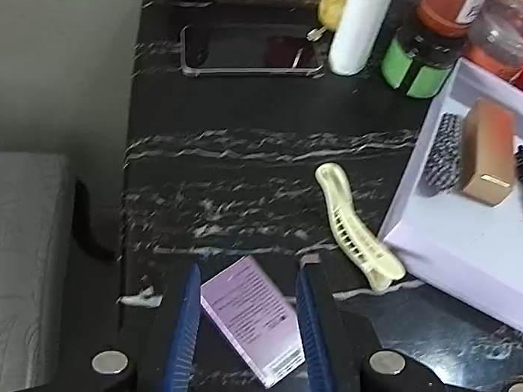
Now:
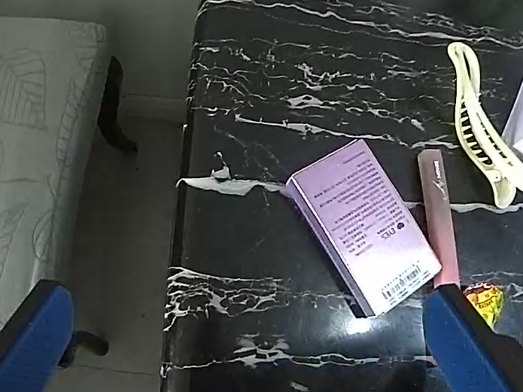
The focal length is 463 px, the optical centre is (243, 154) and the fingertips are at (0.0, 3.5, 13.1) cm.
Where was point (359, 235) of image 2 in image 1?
[250, 328]
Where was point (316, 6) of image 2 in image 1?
[215, 148]
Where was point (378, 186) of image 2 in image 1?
[263, 291]
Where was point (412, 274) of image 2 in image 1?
[295, 353]
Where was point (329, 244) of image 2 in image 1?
[230, 336]
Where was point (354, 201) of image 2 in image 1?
[245, 303]
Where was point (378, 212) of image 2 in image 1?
[264, 309]
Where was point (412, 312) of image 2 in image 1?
[302, 381]
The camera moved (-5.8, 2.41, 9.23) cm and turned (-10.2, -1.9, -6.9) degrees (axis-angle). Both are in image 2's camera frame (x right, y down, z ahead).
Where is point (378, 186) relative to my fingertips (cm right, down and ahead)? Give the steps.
In image 1: (263, 291)
Lens distortion: small
Corrected for the turn = (263, 291) rotated by (10.2, 1.9, 6.9) degrees = (266, 208)
Parallax in x = 266 − 378 = -112 px
Pixels from centre = 266 − 243 = 23 px
Depth = (focal length × move right − pixels from centre × move ahead) ÷ parallax = (463 × (-5.8) − 23 × 9.23) ÷ (-112) = (-2685.4 − 212.29) ÷ (-112) = -2897.69 ÷ (-112) = 25.9 cm
Right of the camera ≈ 7.8 cm
Down from the camera ≈ 1.9 cm
From the fingertips = (right, down, depth) − fingertips = (7.8, 1.9, 25.9) − (0.0, 3.5, 13.1) = (7.8, -1.6, 12.8) cm
Between the fingers? no
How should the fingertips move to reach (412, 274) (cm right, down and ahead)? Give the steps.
In image 1: (295, 353)
Lens distortion: too large to triangulate
Depth ≈ 23.4 cm
Right of the camera ≈ 9.2 cm
Down from the camera ≈ 6.5 cm
From the fingertips = (right, down, depth) − fingertips = (9.2, 6.5, 23.4) − (0.0, 3.5, 13.1) = (9.2, 3.0, 10.3) cm
Between the fingers? no
